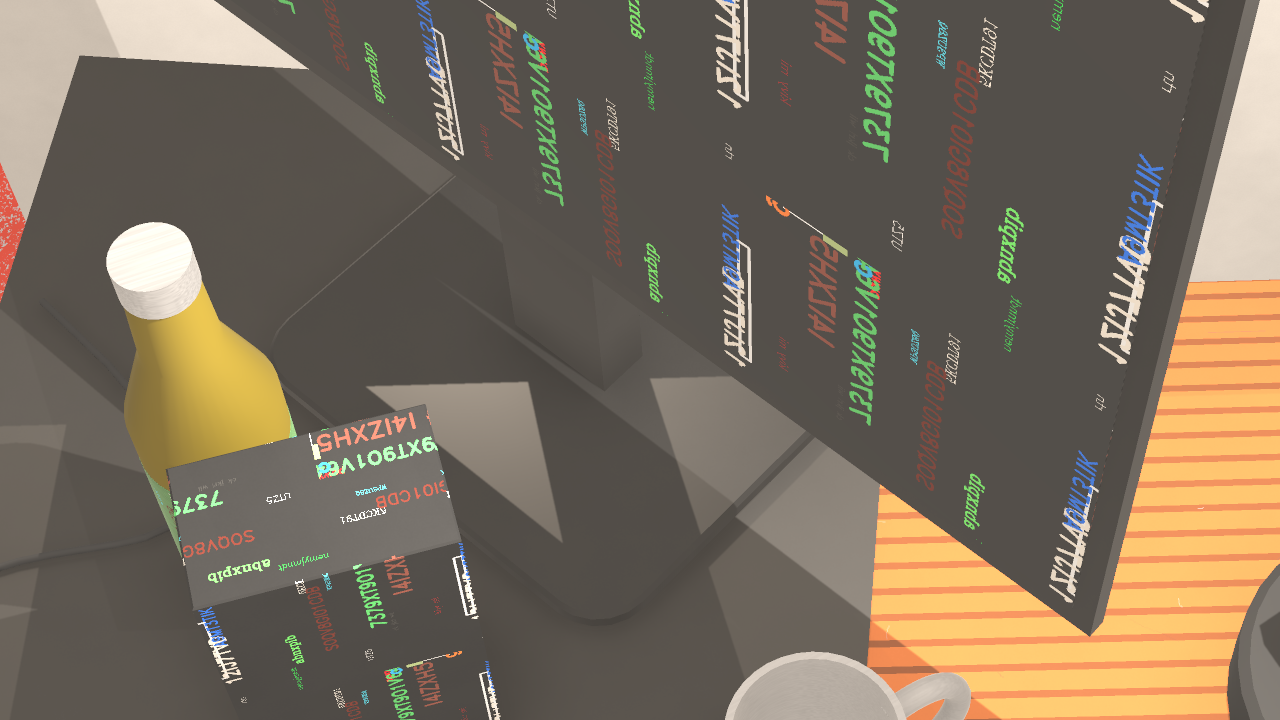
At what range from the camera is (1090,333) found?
723 millimetres

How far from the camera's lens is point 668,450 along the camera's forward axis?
3.399 feet

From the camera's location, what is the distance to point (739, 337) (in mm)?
897

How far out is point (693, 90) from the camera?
797 millimetres

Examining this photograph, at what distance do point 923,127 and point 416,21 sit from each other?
271 millimetres

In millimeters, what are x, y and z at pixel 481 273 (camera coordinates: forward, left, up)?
(1093, 73, 40)

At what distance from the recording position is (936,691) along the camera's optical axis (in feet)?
2.931

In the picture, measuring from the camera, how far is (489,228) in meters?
1.107

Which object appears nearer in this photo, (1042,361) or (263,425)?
(1042,361)

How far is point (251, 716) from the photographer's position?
2.946ft

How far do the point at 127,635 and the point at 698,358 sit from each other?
0.902 feet

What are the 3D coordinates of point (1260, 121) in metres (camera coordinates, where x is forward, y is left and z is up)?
(1.400, -0.365, 0.140)

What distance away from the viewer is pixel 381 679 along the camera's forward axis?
2.958 feet

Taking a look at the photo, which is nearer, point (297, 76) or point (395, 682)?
point (395, 682)

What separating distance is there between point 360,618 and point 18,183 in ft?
2.223

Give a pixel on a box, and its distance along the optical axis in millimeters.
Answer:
[334, 576], 831 millimeters

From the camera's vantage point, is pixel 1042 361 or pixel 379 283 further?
pixel 379 283

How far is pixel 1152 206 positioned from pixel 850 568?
38.1cm
